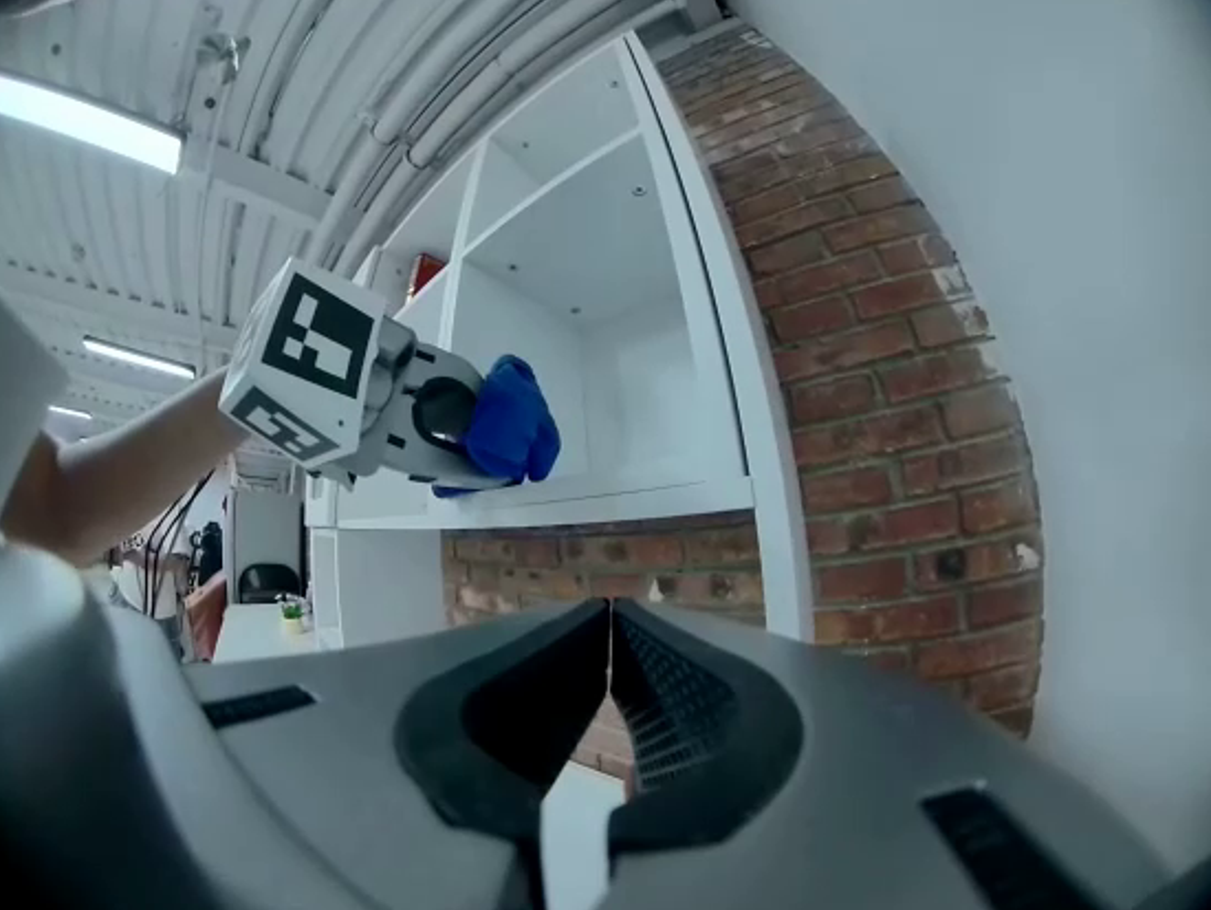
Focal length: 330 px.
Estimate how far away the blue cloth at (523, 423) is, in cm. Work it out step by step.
Real size: about 6.3 cm
Endpoints: (476, 408), (558, 434)
Size in the image = sqrt((558 - 476)^2 + (434 - 408)^2) = 86 px
Distance from the camera = focal length * real size / size in the image = 330 * 6.3 / 86 = 24.2 cm
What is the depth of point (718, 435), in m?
0.17
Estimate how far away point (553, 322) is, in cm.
50.0
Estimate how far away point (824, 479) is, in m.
0.39
